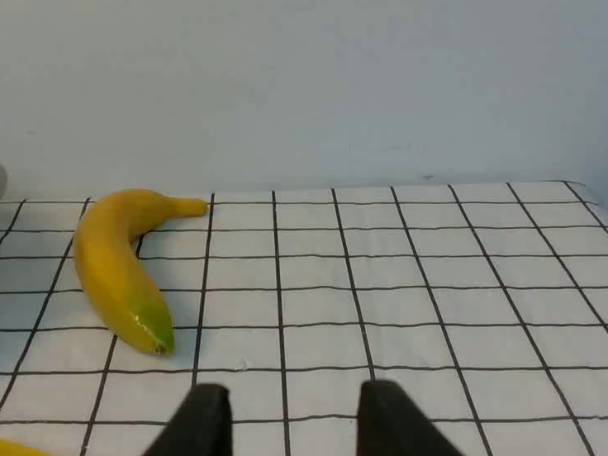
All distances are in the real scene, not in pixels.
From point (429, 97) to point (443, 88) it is 0.5 inches.
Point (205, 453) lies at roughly 3.6 inches from the camera.
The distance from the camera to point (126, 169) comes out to 23.0 inches.
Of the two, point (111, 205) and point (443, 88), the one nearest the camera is point (111, 205).
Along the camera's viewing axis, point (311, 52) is 21.8 inches out.
